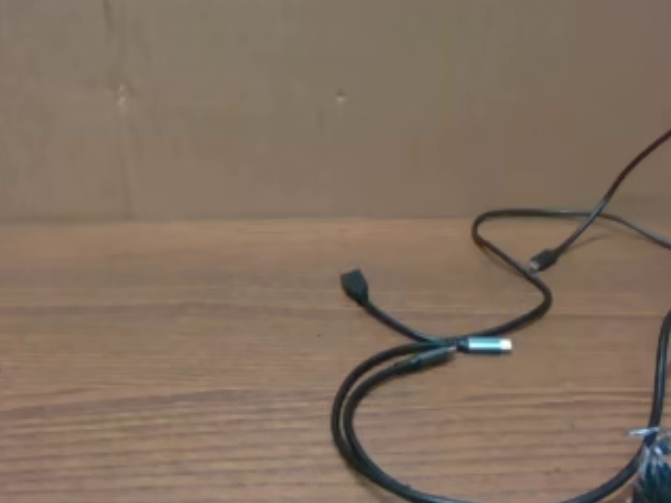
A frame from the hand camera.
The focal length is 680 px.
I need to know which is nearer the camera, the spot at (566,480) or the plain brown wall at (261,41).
spot at (566,480)

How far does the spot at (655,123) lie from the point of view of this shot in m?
0.597

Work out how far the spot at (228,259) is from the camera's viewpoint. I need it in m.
0.556

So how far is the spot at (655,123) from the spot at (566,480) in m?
0.375

